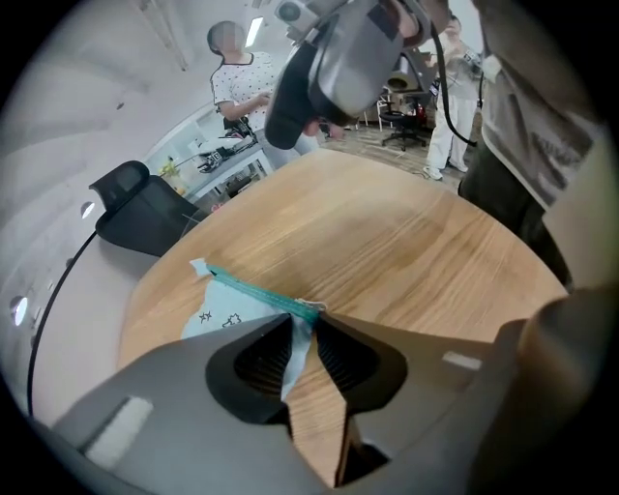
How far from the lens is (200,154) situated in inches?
38.55

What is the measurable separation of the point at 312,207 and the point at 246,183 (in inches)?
31.67

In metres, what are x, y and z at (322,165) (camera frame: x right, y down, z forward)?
(0.035, -0.169, 0.281)

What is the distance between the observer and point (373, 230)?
14.8 centimetres

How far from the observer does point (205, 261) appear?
0.227 metres

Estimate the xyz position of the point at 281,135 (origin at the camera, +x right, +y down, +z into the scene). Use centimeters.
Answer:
(-1.8, -8.4, 9.5)

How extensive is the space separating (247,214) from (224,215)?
0.277 feet

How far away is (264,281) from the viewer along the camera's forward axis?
0.521 feet

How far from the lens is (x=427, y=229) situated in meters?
0.125

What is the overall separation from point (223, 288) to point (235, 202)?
0.807 feet

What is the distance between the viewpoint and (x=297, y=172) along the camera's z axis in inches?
11.82

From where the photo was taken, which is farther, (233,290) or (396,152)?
(396,152)

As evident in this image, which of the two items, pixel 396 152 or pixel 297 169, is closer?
pixel 297 169

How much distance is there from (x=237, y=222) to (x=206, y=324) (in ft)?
0.615

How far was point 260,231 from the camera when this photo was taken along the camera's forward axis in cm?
21.7

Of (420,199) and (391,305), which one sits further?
(420,199)

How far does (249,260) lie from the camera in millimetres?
189

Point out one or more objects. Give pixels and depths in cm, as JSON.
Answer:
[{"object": "pale fabric", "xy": [293, 354], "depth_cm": 9.7}]
